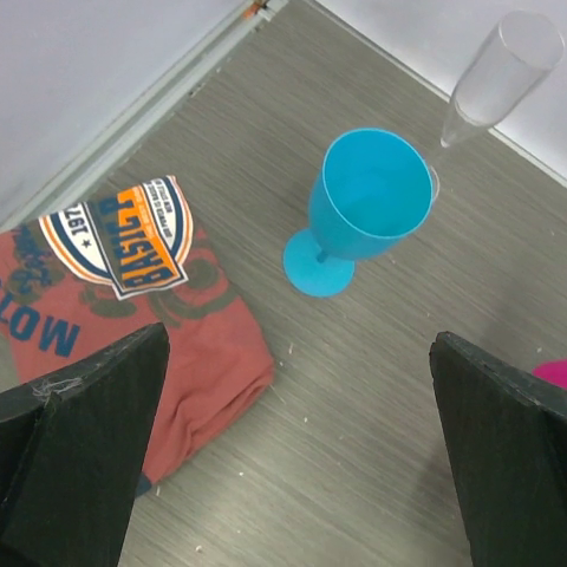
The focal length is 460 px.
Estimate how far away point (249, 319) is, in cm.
40.5
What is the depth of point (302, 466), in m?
0.411
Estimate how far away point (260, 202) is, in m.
0.477
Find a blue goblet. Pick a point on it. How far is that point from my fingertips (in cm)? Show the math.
Where the fingertips would meet: at (298, 338), depth ~ 14.9 cm
Blue goblet: at (373, 194), depth ~ 38.5 cm
Forward = object depth - fingertip depth = 38.5 - 14.9 = 23.6 cm
Right of the fingertips ~ 6.0 cm
Down from the fingertips ~ -9.3 cm
Distance = sqrt(forward**2 + right**2 + down**2) = sqrt(23.6**2 + 6.0**2 + (-9.3)**2) = 26.1 cm
